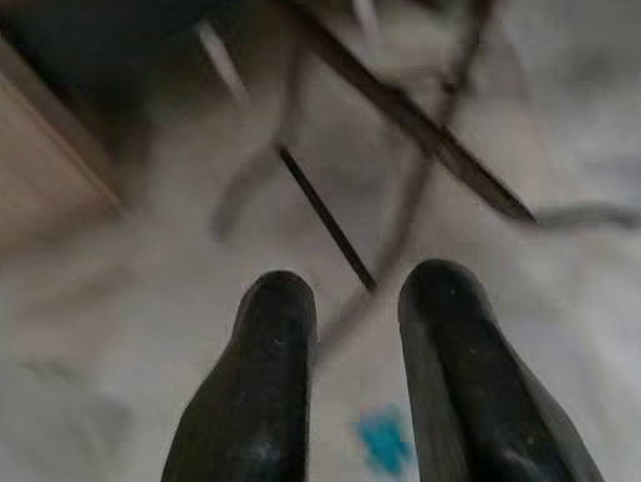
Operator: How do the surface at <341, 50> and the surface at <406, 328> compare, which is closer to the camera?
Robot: The surface at <406, 328>.
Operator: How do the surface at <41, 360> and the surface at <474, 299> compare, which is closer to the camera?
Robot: The surface at <474, 299>.
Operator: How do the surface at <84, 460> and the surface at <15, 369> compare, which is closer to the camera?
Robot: The surface at <84, 460>.
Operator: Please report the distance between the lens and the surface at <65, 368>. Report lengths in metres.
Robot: 0.917m.
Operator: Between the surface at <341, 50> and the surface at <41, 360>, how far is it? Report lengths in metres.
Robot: 0.816m.
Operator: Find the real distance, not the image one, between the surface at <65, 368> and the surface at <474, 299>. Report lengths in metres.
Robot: 0.997m.
